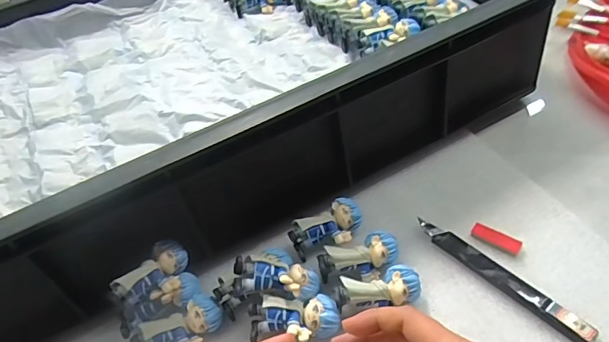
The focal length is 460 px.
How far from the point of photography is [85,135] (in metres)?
0.433

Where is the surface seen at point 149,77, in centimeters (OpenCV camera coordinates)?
(-15.2, -9.2, 45.2)

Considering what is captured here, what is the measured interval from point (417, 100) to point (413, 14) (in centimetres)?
11.2

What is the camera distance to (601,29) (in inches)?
20.48

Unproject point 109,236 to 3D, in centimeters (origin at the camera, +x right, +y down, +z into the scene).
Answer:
(-14.1, 4.8, 33.4)

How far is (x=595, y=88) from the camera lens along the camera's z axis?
460 mm

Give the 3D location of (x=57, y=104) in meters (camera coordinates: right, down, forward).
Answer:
(-0.256, -0.069, 0.480)

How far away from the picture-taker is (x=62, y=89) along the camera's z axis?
495 mm

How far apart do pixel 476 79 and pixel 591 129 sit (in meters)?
0.128

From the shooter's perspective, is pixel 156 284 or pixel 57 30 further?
pixel 57 30

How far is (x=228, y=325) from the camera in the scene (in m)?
0.345

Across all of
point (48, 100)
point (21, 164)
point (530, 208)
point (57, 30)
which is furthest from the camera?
point (57, 30)

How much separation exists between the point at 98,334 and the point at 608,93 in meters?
0.506

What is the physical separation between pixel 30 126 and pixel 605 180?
0.541m

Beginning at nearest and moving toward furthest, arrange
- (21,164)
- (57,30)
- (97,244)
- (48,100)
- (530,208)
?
(97,244), (530,208), (21,164), (48,100), (57,30)

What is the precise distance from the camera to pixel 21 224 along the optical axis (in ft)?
0.927

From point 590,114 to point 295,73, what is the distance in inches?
11.41

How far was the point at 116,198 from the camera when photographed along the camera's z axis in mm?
305

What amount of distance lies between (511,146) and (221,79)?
283 millimetres

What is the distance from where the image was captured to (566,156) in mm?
425

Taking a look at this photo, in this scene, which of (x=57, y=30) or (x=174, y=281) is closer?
(x=174, y=281)

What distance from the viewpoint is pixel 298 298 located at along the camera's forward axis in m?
0.330
